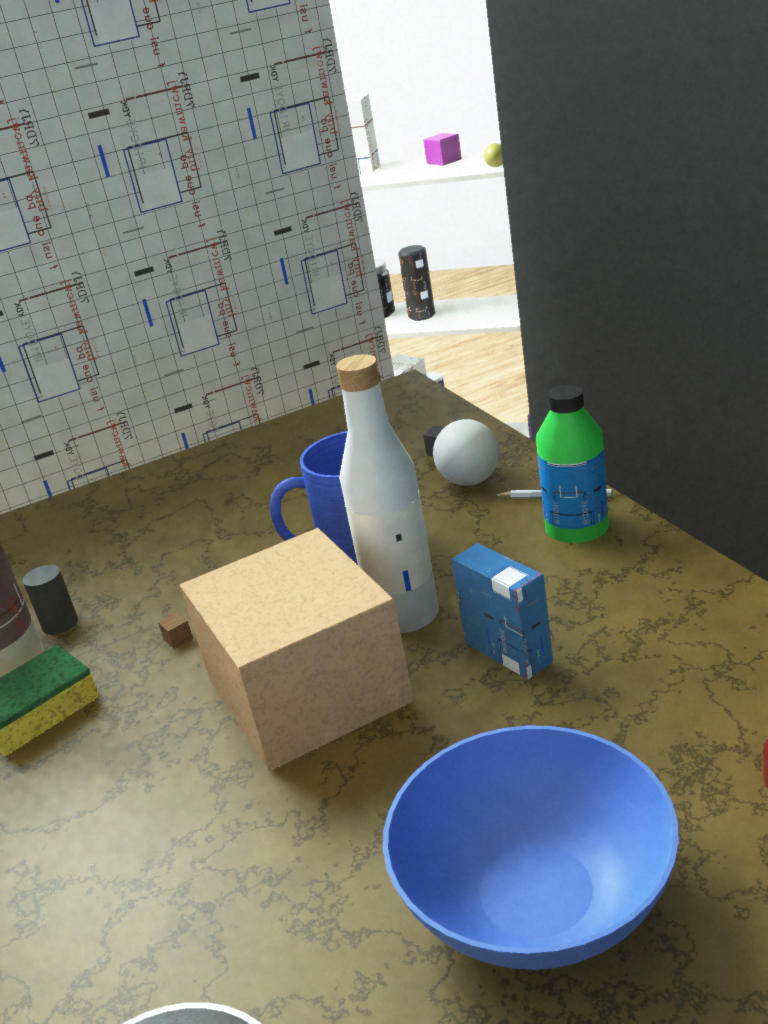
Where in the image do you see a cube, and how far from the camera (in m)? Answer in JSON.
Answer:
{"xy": [175, 630], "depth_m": 0.905}

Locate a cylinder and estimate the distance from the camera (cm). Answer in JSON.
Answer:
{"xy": [50, 599], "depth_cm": 94.4}

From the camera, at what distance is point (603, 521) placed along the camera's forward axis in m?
0.95

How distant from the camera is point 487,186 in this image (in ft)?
12.73

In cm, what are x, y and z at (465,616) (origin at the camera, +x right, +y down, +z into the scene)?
(6.4, 8.2, 83.0)

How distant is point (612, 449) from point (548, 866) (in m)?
0.76

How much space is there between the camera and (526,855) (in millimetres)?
651

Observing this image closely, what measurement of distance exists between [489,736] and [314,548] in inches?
9.02

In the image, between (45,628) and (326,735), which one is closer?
(326,735)

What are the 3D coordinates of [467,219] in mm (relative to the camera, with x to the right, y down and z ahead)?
(314, -1101, 3966)

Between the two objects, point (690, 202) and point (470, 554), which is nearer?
point (470, 554)

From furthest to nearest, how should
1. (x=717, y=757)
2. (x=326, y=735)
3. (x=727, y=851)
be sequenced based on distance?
(x=326, y=735) → (x=717, y=757) → (x=727, y=851)

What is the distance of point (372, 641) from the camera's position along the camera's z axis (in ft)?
2.48

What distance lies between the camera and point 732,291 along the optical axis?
1.02 meters

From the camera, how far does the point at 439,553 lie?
0.97 m

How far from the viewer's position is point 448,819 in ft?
2.17

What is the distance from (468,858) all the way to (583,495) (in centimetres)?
37.6

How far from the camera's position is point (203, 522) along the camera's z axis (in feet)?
3.60

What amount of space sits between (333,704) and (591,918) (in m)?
0.24
